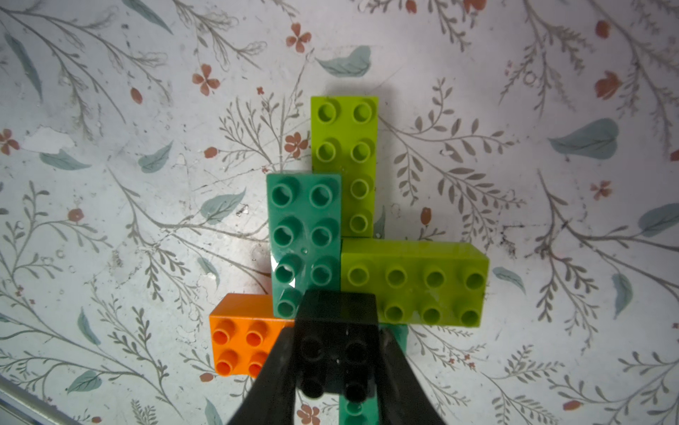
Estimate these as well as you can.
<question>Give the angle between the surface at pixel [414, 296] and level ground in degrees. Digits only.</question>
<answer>3</answer>
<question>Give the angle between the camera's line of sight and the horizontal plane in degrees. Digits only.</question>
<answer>76</answer>
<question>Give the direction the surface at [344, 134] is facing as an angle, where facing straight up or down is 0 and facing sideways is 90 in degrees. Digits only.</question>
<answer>2</answer>
